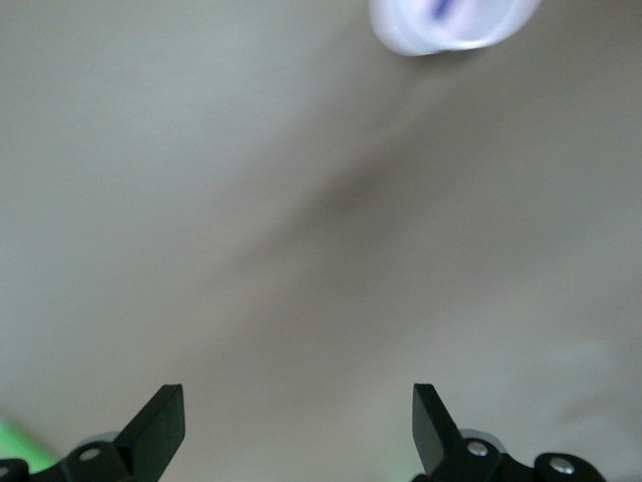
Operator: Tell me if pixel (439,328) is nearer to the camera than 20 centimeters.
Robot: no
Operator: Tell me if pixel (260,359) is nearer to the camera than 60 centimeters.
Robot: yes
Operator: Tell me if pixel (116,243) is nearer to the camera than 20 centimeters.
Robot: no
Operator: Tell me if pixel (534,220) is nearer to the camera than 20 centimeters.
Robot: no
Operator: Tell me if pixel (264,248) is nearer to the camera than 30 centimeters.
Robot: no
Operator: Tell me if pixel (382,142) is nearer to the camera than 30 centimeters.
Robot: no
